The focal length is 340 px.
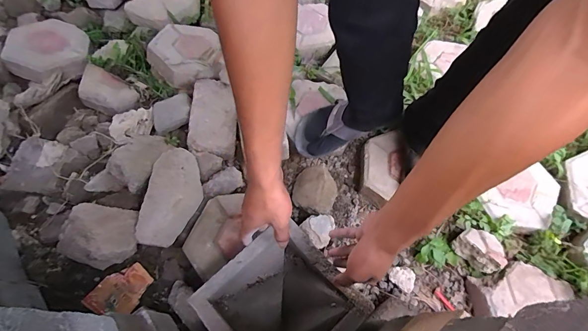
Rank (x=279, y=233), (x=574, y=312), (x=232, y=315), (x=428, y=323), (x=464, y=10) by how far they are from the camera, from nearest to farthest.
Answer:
1. (x=574, y=312)
2. (x=428, y=323)
3. (x=279, y=233)
4. (x=232, y=315)
5. (x=464, y=10)

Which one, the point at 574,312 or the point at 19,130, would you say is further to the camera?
the point at 19,130

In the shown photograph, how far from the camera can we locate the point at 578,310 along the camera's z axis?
185 mm

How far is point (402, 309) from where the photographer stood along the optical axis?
59.4cm

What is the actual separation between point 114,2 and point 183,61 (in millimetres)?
371

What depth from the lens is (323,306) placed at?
1.688 feet

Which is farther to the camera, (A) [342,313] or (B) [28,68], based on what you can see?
(B) [28,68]

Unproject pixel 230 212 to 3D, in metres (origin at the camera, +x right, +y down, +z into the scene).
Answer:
(-0.127, 0.094, 0.665)

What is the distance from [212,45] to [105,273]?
615 mm

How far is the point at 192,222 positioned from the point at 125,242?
12.6 centimetres

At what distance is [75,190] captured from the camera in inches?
28.96

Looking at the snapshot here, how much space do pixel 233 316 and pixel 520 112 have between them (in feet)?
1.554

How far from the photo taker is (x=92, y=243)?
2.015 ft

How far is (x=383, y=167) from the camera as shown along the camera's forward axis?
0.728m

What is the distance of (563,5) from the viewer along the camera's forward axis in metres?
0.218

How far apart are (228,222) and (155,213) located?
0.449 ft

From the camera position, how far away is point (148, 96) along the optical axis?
84.1 centimetres

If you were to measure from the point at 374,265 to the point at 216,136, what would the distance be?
0.492 metres

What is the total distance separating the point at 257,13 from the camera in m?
0.289

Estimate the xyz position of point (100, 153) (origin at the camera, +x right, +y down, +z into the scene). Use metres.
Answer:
(-0.464, -0.029, 0.803)

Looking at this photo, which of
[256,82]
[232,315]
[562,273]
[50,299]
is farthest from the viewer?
[562,273]

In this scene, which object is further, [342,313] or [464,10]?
[464,10]

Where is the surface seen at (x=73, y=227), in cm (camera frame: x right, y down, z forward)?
(-41.6, 11.8, 63.3)
